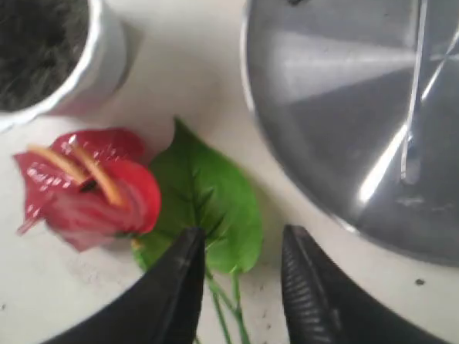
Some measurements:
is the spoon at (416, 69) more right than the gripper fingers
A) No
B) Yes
B
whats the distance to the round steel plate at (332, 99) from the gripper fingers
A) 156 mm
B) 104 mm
A
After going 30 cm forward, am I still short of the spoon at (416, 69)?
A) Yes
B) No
B
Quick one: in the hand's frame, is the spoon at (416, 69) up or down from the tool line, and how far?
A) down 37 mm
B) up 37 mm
B
